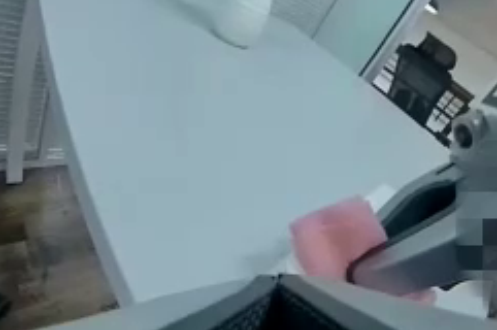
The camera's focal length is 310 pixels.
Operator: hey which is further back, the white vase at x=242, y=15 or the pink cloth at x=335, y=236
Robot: the white vase
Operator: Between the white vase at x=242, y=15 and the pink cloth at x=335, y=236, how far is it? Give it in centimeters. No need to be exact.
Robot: 49 centimetres
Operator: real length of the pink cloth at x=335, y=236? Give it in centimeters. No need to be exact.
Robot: 6 centimetres
